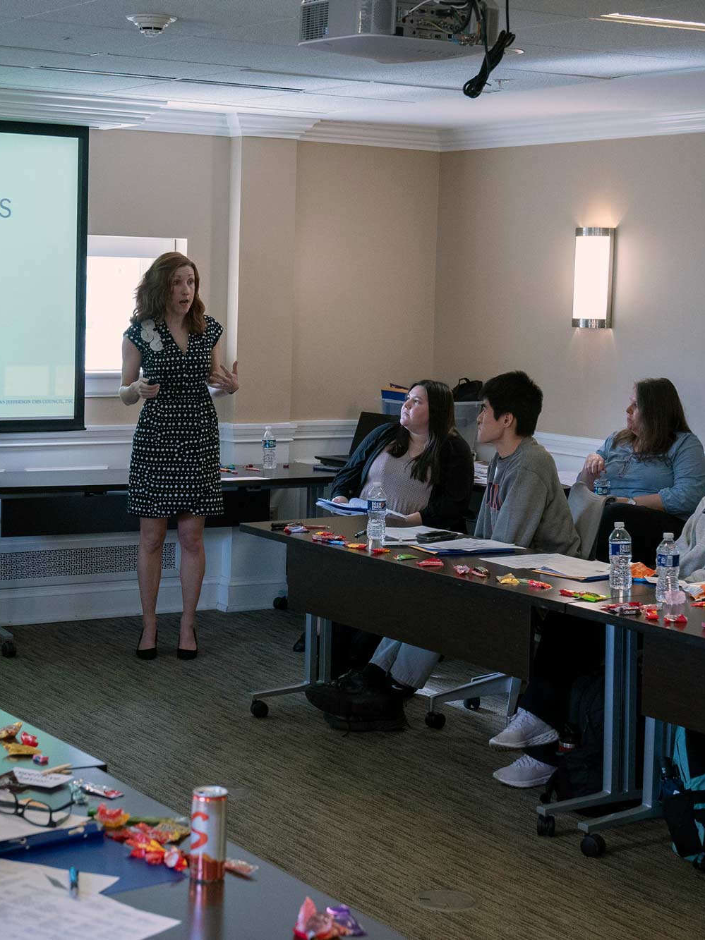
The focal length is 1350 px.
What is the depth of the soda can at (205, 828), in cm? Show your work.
Edges: (208, 785), (206, 883)
Physical span ≈ 13.6 cm
Span in the image = sqrt((208 - 206)^2 + (883 - 785)^2) = 98 px
Depth = focal length * physical span / span in the image = 1350 * 13.6 / 98 = 187.3 cm
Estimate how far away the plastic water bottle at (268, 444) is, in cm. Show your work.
Edges: (269, 424), (269, 470)
Physical span ≈ 24.3 cm
Span in the image = 470 - 424 = 46 px
Depth = focal length * physical span / span in the image = 1350 * 24.3 / 46 = 713.2 cm
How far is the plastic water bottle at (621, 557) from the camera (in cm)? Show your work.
Edges: (619, 521), (620, 601)
Physical span ≈ 23.8 cm
Span in the image = sqrt((620 - 619)^2 + (601 - 521)^2) = 80 px
Depth = focal length * physical span / span in the image = 1350 * 23.8 / 80 = 401.6 cm
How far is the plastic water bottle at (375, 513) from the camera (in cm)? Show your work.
Edges: (376, 482), (377, 552)
Physical span ≈ 25.2 cm
Span in the image = sqrt((377 - 376)^2 + (552 - 482)^2) = 70 px
Depth = focal length * physical span / span in the image = 1350 * 25.2 / 70 = 486.0 cm
